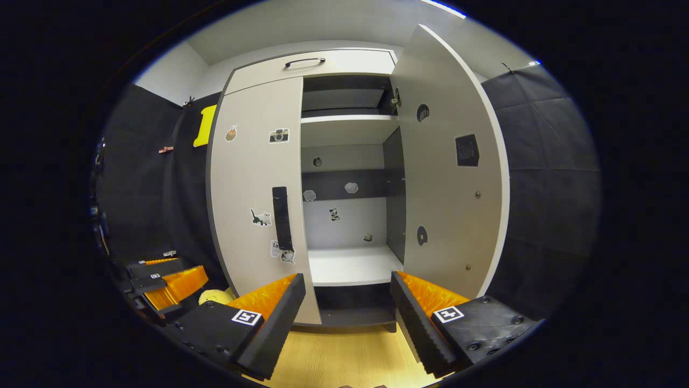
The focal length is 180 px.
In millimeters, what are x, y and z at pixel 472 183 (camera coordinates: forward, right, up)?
(156, 144, 19)

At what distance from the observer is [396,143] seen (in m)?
0.466

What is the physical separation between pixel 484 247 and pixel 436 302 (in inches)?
4.14

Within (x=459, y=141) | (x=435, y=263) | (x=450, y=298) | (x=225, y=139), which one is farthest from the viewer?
(x=225, y=139)

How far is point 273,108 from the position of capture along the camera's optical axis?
345 millimetres

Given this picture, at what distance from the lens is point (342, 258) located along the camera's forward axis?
556mm

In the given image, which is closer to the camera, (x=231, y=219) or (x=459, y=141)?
(x=459, y=141)

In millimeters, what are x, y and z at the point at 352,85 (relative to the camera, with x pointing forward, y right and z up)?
(419, 22, 388)

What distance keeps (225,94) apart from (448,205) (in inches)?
23.22

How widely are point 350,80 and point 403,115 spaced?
0.697ft

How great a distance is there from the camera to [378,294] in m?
0.560

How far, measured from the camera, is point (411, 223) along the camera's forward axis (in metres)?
0.350

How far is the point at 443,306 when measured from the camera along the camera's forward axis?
73mm

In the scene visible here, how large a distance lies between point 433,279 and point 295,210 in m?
0.313

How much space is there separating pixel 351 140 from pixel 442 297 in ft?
1.918

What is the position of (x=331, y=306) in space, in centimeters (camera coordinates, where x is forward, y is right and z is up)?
(50.2, -5.1, -43.7)

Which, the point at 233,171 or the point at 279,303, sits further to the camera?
the point at 233,171

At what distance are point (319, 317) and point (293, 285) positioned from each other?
0.424 meters

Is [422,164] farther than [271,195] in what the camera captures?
No

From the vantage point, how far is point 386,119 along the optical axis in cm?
39.1

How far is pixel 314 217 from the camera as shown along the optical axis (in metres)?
0.660

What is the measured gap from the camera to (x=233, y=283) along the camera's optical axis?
34.1 centimetres

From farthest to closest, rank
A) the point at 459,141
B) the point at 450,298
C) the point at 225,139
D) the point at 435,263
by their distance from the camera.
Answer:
the point at 225,139 → the point at 435,263 → the point at 459,141 → the point at 450,298
